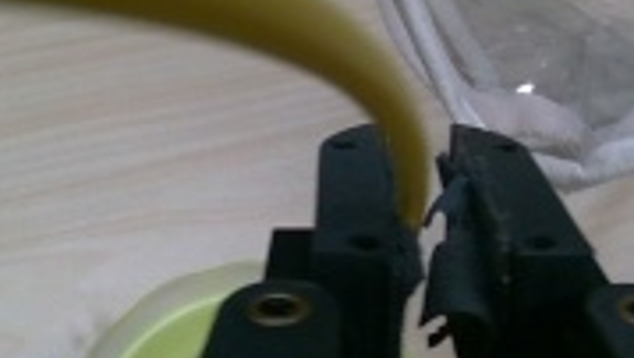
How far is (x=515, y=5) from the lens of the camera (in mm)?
315

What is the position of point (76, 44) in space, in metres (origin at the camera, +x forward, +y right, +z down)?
(0.309, -0.096, -0.054)

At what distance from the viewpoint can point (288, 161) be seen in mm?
279

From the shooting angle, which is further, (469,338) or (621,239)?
(621,239)

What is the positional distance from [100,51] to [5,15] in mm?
47

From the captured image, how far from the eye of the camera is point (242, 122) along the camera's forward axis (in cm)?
28.8

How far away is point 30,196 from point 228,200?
0.069 meters

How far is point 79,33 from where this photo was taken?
31.2 cm

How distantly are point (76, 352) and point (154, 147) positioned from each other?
78mm

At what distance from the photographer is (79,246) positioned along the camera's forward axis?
261 mm

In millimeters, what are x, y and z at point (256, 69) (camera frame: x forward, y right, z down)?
(302, -23, -43)

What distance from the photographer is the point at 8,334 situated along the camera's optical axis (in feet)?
0.804

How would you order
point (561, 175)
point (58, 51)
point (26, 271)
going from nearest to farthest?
point (561, 175) < point (26, 271) < point (58, 51)

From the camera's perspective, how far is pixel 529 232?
0.268ft

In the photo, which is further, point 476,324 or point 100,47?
point 100,47

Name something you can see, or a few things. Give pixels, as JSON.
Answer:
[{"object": "green disc", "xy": [150, 342]}]

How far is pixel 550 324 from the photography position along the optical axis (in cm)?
7.8

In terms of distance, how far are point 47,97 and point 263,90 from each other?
8.2 cm
